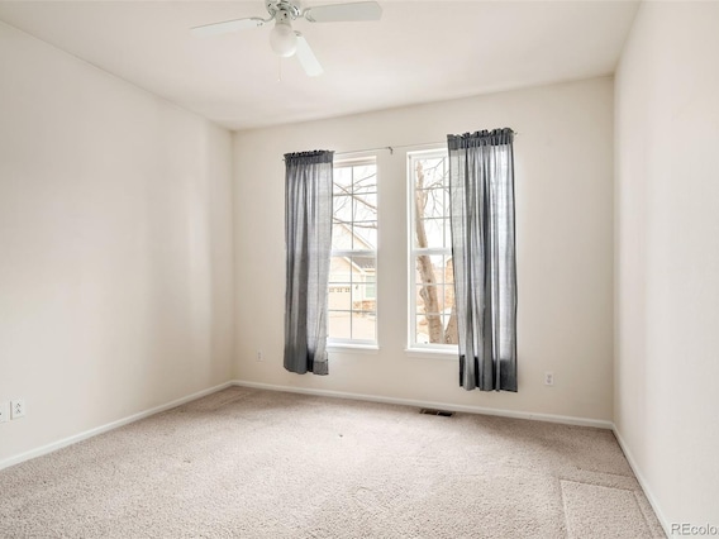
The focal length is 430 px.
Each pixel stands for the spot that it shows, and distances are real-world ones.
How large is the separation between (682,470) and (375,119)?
3.26m

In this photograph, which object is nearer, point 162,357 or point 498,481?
point 498,481

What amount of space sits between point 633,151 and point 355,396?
9.34 ft

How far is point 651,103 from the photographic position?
86.7 inches

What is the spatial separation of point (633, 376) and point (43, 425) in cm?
362

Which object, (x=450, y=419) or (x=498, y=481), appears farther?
(x=450, y=419)

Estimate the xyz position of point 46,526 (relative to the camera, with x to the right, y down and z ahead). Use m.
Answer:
(-1.43, 1.17, 1.91)

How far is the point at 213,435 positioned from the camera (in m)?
3.02

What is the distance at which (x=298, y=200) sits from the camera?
403cm

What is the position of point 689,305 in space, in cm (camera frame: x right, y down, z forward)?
(126, 14, 168)

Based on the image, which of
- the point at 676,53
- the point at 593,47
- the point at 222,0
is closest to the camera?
the point at 676,53

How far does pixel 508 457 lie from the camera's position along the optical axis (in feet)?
8.87

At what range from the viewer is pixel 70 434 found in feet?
9.28

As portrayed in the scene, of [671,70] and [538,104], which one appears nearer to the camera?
[671,70]

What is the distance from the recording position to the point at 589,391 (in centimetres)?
327

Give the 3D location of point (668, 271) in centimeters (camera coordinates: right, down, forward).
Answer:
(135, 1, 191)

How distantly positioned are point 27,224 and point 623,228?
12.4ft

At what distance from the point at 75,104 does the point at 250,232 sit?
6.10 ft

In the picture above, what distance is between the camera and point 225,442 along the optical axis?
2909 millimetres

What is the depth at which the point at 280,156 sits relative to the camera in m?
4.24

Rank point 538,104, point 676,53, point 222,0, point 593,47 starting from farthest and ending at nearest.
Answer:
point 538,104
point 593,47
point 222,0
point 676,53

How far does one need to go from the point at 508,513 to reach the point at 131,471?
6.81 ft

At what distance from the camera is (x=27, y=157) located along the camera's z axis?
2.58 meters
